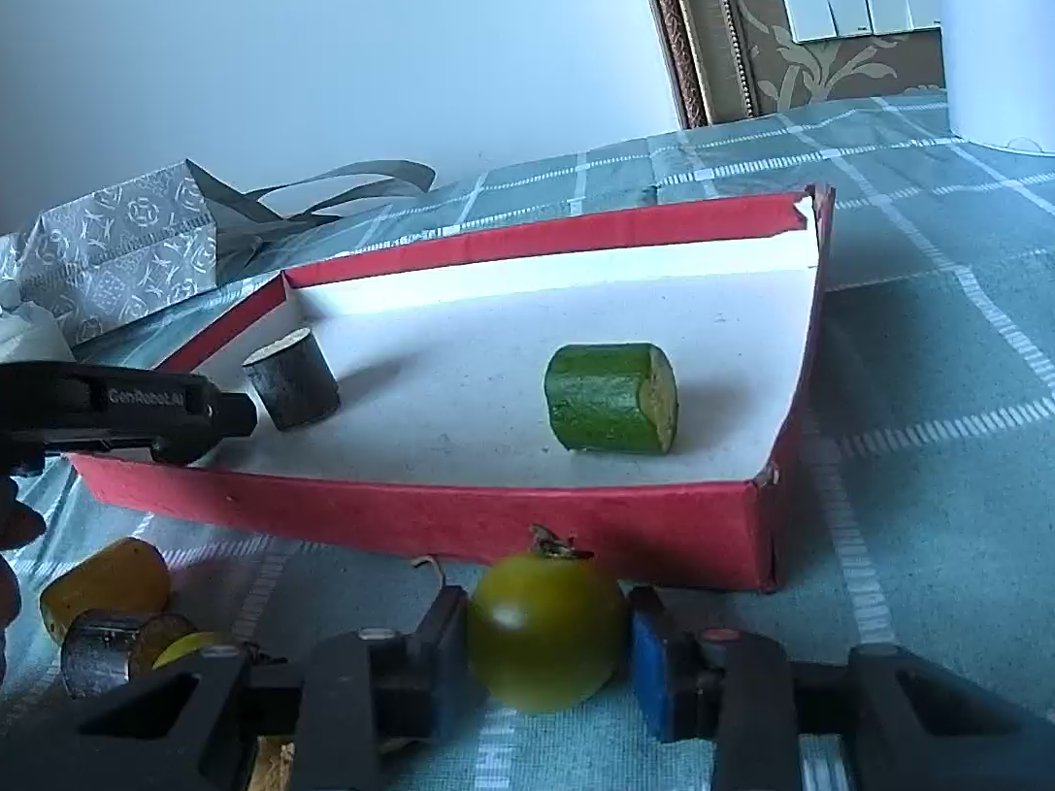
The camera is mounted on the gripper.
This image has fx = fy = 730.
camera-to-green tomato distance (centimetres) = 12.5
the green tomato - width (centimetres) = 3.2
camera range to the dark stub (centimetres) = 16.5
